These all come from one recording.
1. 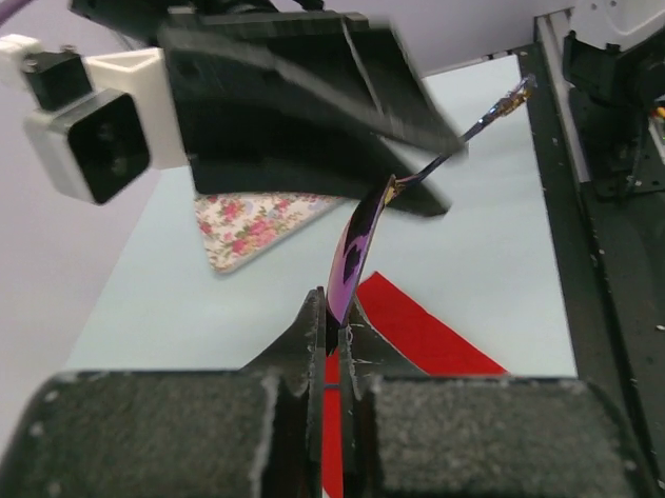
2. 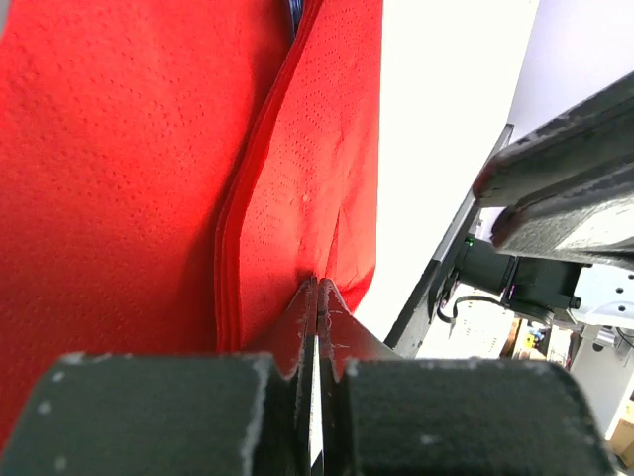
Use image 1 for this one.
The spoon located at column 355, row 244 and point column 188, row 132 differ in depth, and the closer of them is the spoon located at column 355, row 244.
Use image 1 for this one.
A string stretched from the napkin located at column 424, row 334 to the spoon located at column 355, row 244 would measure 35.0 centimetres.
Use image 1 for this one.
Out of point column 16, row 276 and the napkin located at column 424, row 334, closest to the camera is the napkin located at column 424, row 334.
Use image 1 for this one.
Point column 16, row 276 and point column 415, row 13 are 74.9 centimetres apart.
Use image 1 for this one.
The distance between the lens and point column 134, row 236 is 76.2 centimetres.
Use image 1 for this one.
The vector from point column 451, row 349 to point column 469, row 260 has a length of 11.1 centimetres.
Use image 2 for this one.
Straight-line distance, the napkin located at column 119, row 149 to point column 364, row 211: 10.7 centimetres.
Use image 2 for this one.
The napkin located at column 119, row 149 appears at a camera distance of 7.0 centimetres.
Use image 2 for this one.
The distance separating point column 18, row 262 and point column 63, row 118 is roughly 2.4 centimetres.
